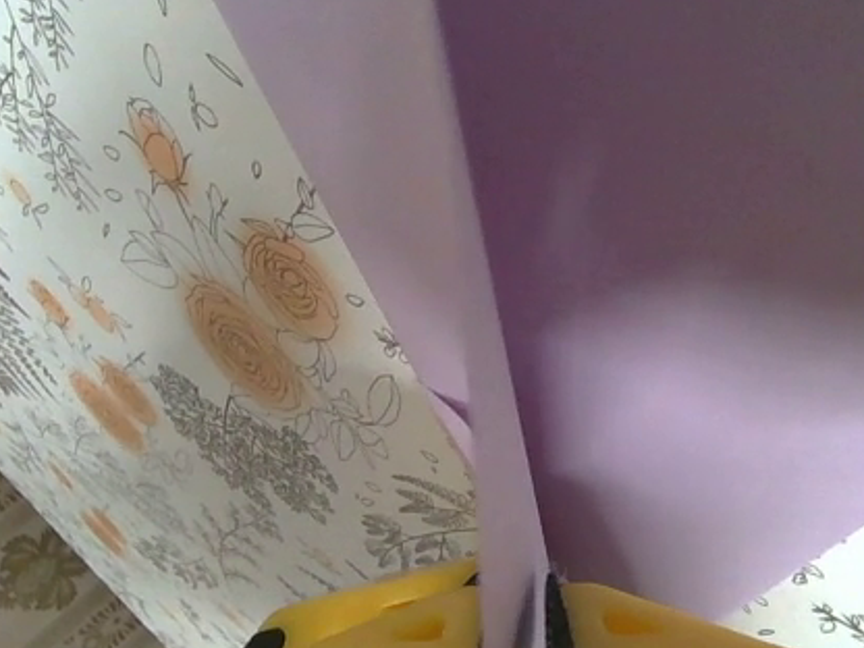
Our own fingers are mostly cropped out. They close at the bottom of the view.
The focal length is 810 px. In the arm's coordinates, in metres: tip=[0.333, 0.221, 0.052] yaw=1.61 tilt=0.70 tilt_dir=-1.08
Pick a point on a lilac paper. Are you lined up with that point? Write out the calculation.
Lilac paper: at (709, 144)
Spot straight below the gripper: (675, 422)
Gap right in the image ~ -0.002 m
Gap up in the image ~ 0.042 m
Image right, in the arm's axes = (cos(yaw), sin(yaw)) = (cos(1.61), sin(1.61)) = (-0.039, 0.999)
Image up, in the arm's axes = (-sin(yaw), cos(yaw)) = (-0.999, -0.039)
Move = gap right * image right + gap up * image up = -0.002 * (-0.039, 0.999) + 0.042 * (-0.999, -0.039) = (-0.042, -0.004) m
Goal = tip + move = (0.333, 0.221) + (-0.042, -0.004) = (0.291, 0.217) m
Distance to move = sqrt((-0.042)**2 + (-0.004)**2) = 0.042 m
Lined up (within 0.02 m)? 0.042 >= 0.02, so no
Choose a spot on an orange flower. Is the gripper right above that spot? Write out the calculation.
Orange flower: at (233, 335)
Spot straight below the gripper: (675, 422)
Gap right in the image ~ -0.115 m
Gap up in the image ~ -0.047 m (as if seen from straight overhead; perspective puts the point's pixel above the landing spot)
Image right, in the arm's axes = (cos(yaw), sin(yaw)) = (cos(1.61), sin(1.61)) = (-0.039, 0.999)
Image up, in the arm's axes = (-sin(yaw), cos(yaw)) = (-0.999, -0.039)
Move = gap right * image right + gap up * image up = -0.115 * (-0.039, 0.999) + (-0.047) * (-0.999, -0.039) = (0.051, -0.113) m
Goal = tip + move = (0.333, 0.221) + (0.051, -0.113) = (0.384, 0.108) m
Distance to move = sqrt(0.051**2 + (-0.113)**2) = 0.124 m
Lined up (within 0.02 m)? 0.124 >= 0.02, so no
